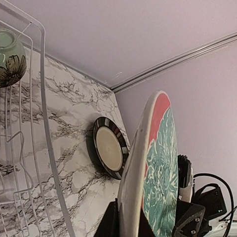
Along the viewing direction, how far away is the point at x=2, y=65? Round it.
~0.22 metres
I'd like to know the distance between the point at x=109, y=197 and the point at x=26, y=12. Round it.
~0.56 metres
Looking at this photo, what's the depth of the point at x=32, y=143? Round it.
~0.31 metres
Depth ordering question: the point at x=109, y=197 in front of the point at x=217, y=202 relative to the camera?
no
